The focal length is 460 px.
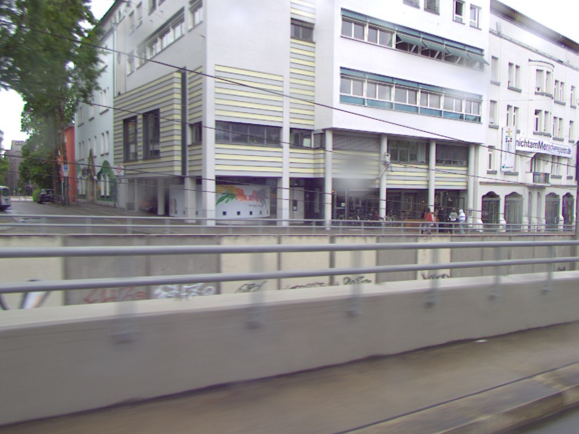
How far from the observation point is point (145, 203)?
3393 centimetres

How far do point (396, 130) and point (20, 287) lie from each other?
25.8m

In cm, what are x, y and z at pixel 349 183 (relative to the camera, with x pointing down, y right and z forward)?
(-219, 401, 3146)

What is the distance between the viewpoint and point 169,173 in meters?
31.4

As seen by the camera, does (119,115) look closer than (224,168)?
No

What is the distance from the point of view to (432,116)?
3307 centimetres

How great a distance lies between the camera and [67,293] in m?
10.5

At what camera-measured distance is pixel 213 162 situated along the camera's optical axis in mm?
25174

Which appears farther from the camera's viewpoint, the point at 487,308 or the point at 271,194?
the point at 271,194

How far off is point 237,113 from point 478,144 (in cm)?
2101

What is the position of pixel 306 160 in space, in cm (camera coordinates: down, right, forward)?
(-337, 102, 2897)

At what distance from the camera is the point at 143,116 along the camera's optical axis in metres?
30.0

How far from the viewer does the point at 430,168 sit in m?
34.1

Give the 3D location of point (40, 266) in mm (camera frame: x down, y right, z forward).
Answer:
(1075, -5649, 10183)

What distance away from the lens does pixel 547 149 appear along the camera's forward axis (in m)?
44.2

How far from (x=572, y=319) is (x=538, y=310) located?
27.3 inches

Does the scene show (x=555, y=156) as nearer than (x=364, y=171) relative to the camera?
No

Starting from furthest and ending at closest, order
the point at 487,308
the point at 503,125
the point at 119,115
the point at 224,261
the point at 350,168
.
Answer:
1. the point at 503,125
2. the point at 119,115
3. the point at 350,168
4. the point at 224,261
5. the point at 487,308

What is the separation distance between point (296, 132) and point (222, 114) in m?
6.20

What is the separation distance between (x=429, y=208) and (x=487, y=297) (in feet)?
99.1

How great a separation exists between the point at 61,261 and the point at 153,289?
230 cm

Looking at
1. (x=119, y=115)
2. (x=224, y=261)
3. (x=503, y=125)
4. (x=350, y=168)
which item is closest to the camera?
(x=224, y=261)

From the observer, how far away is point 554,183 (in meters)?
47.4
